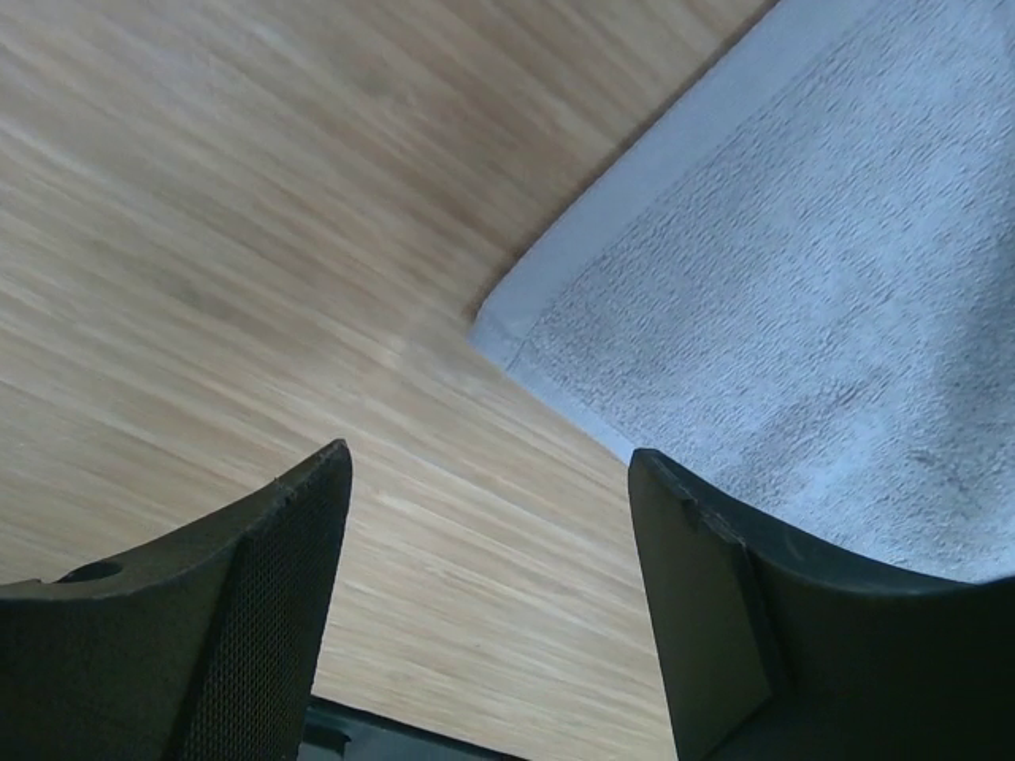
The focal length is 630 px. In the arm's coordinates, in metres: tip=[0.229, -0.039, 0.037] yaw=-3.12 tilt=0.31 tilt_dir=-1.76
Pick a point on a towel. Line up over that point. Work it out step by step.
Towel: at (793, 270)
Spot straight below the gripper: (488, 390)
Gap right in the image ≈ 0.079 m
Gap up in the image ≈ 0.035 m
Image right, in the arm's axes = (cos(yaw), sin(yaw)) = (cos(-3.12), sin(-3.12)) = (-1.000, -0.022)
Image up, in the arm's axes = (-sin(yaw), cos(yaw)) = (0.022, -1.000)
Move = gap right * image right + gap up * image up = 0.079 * (-1.000, -0.022) + 0.035 * (0.022, -1.000) = (-0.078, -0.037) m
New position = tip + move = (0.229, -0.039) + (-0.078, -0.037) = (0.151, -0.076) m
Length of the move = sqrt((-0.078)^2 + (-0.037)^2) = 0.086 m
Lined up before the move (within 0.02 m)? 0.086 >= 0.02, so no
